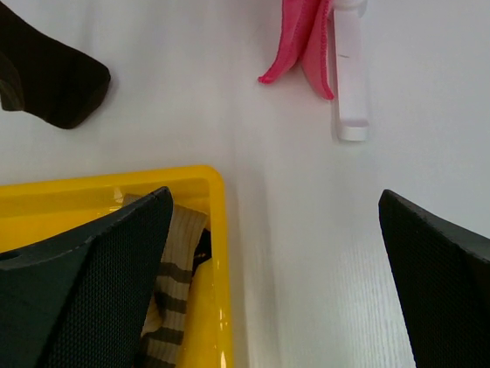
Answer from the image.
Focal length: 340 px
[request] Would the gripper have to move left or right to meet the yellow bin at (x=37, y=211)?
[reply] left
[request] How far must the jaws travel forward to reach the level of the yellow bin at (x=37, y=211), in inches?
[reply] 3.4 in
